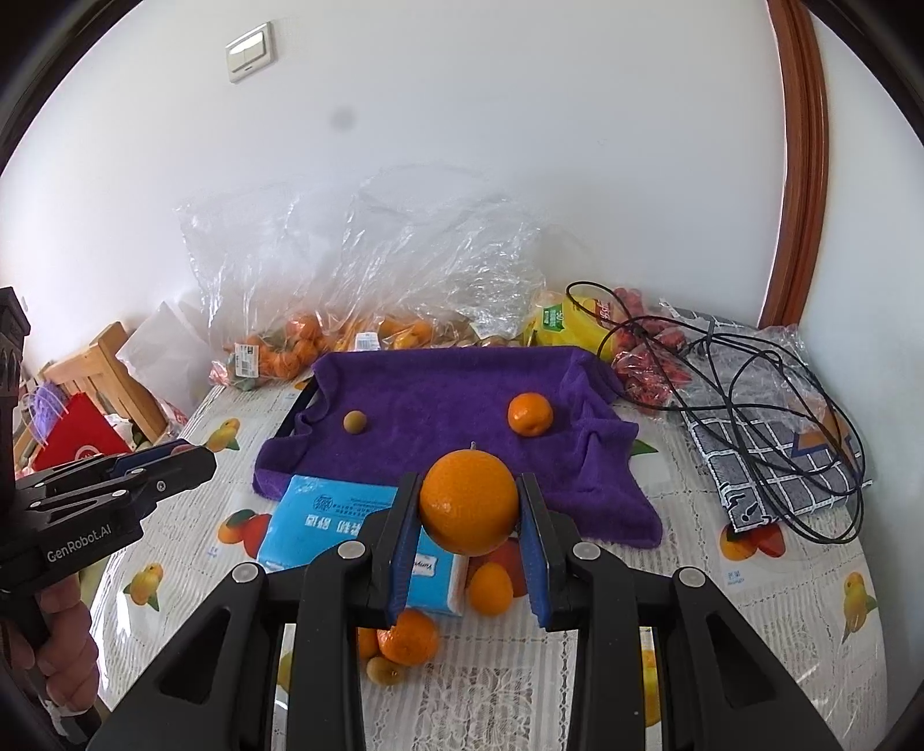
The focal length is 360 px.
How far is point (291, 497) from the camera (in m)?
0.256
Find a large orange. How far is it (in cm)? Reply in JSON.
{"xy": [469, 501], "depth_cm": 9.5}
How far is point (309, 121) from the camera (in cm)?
35.5
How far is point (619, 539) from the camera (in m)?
0.253
